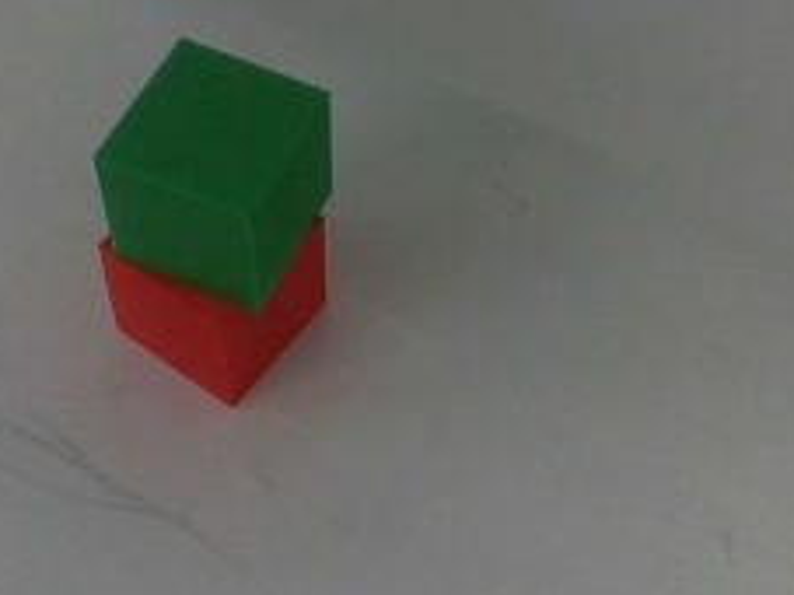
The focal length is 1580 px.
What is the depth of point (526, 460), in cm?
49.5
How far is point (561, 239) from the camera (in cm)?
54.9
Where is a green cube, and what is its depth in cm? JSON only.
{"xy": [215, 173], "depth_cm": 43.2}
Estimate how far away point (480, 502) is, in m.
0.485
